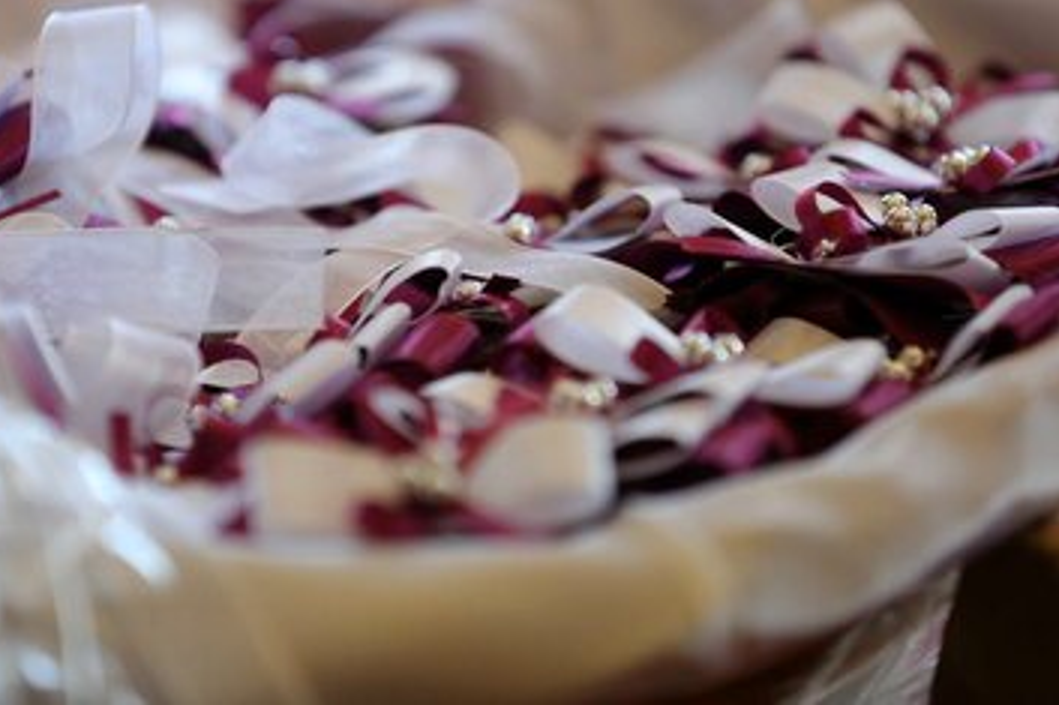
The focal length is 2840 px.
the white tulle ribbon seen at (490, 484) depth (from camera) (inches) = 18.8
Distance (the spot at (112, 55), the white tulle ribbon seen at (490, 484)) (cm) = 18.9
